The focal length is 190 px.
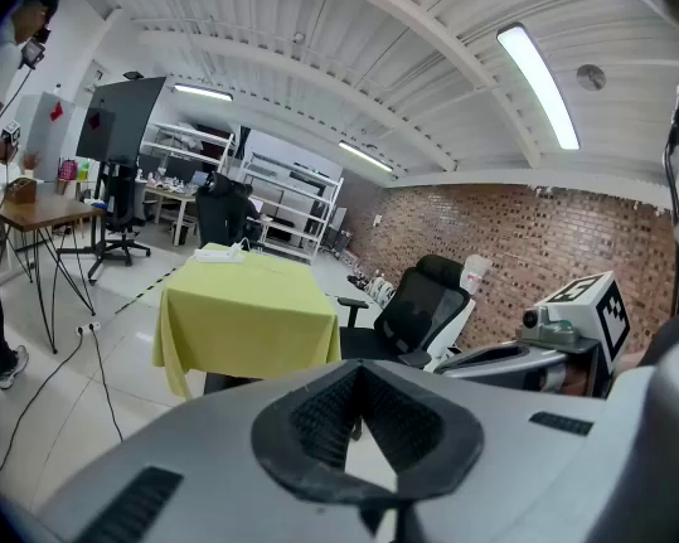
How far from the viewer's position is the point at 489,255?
6.372 feet

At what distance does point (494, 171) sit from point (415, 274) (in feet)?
7.539

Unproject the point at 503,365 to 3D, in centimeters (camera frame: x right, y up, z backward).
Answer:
(11.5, -6.9, -9.9)

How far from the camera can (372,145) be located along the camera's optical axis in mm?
2895

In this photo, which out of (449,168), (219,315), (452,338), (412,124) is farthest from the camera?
(449,168)

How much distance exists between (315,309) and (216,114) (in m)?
5.006

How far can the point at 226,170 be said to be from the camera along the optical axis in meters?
3.421

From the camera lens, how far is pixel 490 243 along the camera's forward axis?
1.949m

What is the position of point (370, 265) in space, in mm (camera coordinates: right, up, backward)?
(743, 151, -4444)

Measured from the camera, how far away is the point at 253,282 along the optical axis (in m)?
0.740

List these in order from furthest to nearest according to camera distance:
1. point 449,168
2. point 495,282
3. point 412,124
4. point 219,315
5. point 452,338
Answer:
1. point 449,168
2. point 412,124
3. point 452,338
4. point 495,282
5. point 219,315

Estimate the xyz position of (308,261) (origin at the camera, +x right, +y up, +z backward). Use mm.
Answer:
(-731, 234, -4385)

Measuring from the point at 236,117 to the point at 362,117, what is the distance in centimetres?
270.1

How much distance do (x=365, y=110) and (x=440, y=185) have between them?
181.8 centimetres

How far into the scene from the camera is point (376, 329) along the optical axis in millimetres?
1371

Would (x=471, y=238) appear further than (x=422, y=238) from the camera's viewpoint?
No

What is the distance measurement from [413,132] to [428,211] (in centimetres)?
135.8

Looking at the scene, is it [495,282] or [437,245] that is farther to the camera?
[437,245]

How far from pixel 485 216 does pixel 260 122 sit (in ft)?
15.002

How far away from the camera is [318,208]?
5.431 m

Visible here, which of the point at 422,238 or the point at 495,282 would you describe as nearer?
the point at 495,282

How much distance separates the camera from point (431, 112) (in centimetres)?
183.1

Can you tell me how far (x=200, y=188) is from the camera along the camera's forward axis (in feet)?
3.569
